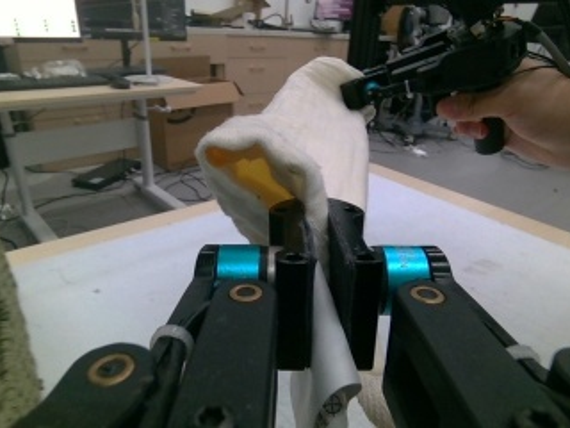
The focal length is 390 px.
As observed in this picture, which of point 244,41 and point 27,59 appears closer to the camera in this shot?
point 27,59

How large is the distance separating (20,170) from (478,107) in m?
1.84

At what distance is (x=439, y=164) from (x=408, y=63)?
9.293 feet

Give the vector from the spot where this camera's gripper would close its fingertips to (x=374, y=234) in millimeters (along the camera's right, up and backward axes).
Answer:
(112, -20, -403)

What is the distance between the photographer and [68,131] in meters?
1.74

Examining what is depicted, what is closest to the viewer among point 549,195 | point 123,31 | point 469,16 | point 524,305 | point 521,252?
point 469,16

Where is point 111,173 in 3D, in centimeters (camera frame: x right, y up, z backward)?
(-103.5, 23.9, -226.8)

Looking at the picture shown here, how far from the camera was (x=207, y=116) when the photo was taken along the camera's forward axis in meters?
2.52

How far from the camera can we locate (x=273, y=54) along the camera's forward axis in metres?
3.07

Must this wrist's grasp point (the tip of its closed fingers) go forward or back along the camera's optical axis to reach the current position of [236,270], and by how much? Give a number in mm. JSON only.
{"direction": "back", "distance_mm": 30}

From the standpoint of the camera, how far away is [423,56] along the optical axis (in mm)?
322

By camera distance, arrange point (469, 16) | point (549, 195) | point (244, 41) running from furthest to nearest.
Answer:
point (244, 41) > point (549, 195) > point (469, 16)

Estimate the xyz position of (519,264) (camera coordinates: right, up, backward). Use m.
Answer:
(0.280, -0.061, -0.467)

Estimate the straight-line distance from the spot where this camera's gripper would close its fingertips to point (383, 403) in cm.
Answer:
22.1

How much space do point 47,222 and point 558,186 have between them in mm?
3104

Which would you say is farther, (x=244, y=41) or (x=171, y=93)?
(x=244, y=41)

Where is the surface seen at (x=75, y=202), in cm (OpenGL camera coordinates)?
(-112.3, 6.2, -203.3)

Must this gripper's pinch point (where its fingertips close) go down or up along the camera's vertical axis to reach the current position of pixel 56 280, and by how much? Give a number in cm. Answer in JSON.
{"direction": "down", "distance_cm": 6.1}

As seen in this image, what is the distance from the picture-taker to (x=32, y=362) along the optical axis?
0.28m

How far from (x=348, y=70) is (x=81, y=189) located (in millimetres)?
2212

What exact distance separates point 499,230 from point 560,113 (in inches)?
11.37

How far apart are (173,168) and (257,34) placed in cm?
125.0

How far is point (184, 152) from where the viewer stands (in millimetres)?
2513

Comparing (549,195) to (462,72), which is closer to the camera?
(462,72)

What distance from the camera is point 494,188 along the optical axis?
2.56 meters

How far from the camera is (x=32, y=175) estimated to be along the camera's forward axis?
2.33 meters

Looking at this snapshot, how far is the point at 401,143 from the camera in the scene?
134.69 inches
